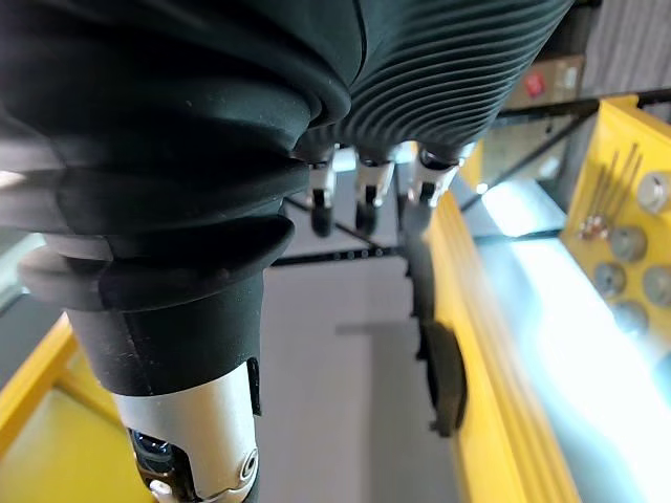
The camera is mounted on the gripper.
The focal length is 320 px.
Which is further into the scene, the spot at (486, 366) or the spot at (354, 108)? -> Comparing the spot at (354, 108) and the spot at (486, 366), the more distant object is the spot at (486, 366).
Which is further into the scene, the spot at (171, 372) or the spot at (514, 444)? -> Comparing the spot at (514, 444) and the spot at (171, 372), the more distant object is the spot at (514, 444).
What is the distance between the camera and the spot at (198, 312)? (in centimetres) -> The distance between the lens and the spot at (198, 312) is 6.7cm.
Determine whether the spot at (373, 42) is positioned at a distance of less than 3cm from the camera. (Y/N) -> N
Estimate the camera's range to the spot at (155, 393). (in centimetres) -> The spot at (155, 393) lies at roughly 7.3cm from the camera.
